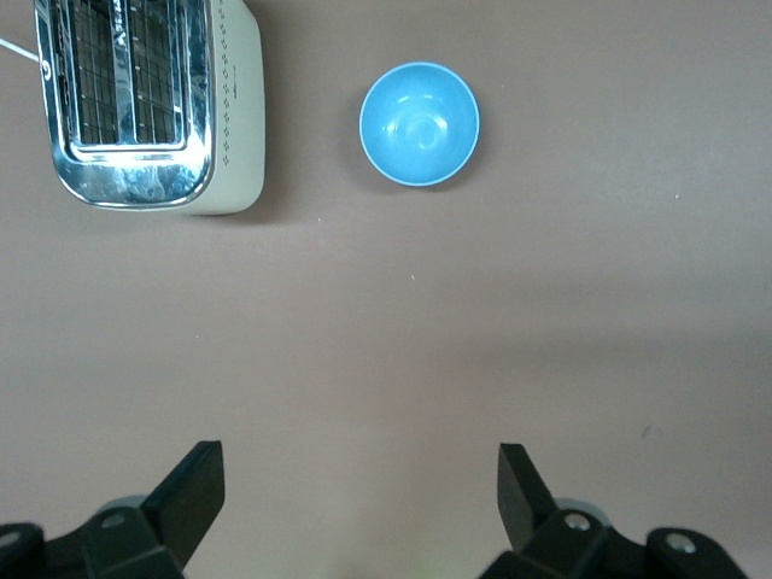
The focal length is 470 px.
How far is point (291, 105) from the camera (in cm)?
57.5
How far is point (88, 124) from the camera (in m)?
0.420
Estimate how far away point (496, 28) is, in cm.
55.7
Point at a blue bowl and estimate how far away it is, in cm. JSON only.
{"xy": [419, 117], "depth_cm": 55.9}
